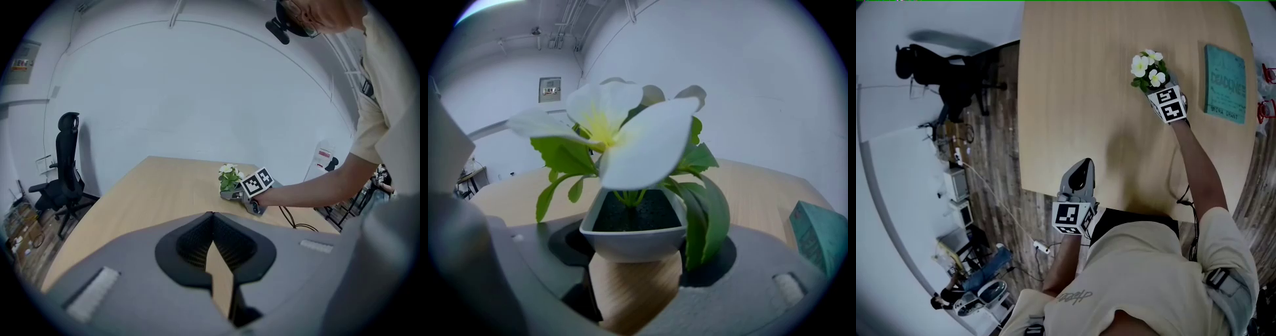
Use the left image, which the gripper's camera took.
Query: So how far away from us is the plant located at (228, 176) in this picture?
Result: Approximately 37.0 cm.
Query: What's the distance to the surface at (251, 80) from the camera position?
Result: Approximately 70.4 cm.
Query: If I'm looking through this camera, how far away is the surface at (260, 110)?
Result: Approximately 82.2 cm.
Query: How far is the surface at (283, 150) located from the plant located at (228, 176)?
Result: Approximately 107.8 cm.
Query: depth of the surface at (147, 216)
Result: Approximately 26.0 cm.
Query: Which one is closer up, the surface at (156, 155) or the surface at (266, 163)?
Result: The surface at (156, 155).
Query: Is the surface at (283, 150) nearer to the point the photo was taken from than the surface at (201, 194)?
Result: No.
